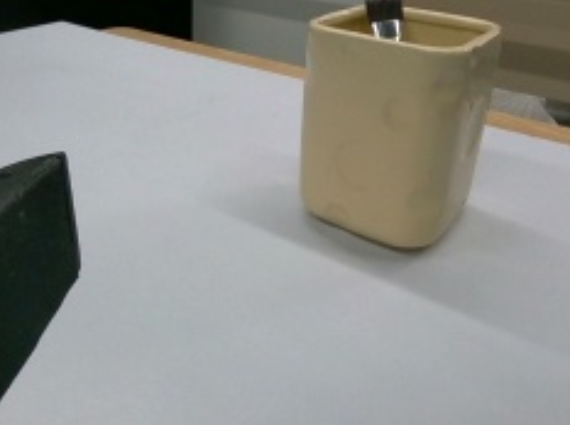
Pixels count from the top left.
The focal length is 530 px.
(1) How big is the cup seen at (395,94) along its longest side?
Solution: 5.2 inches
(2) Determine the distance from the cup seen at (395,94) to the makeup brush seen at (385,15).
Solution: 3.1 inches
